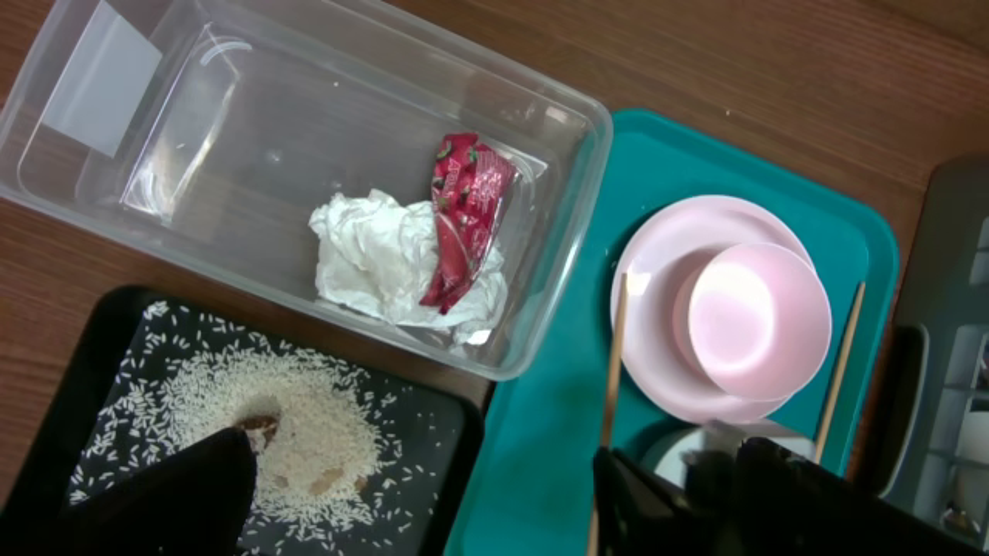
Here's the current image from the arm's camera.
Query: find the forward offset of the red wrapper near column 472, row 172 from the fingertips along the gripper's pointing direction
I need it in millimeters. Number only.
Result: 286
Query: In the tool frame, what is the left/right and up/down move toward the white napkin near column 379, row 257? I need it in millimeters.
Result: left 79 / down 64
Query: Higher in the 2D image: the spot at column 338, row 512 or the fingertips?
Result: The fingertips.
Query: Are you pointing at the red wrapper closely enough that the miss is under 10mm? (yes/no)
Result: No.
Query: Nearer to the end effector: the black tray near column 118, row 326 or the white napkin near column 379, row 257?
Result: white napkin
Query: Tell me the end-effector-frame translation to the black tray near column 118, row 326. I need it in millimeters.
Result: left 268 / down 114 / forward 231
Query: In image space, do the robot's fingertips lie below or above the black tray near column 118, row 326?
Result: Below.
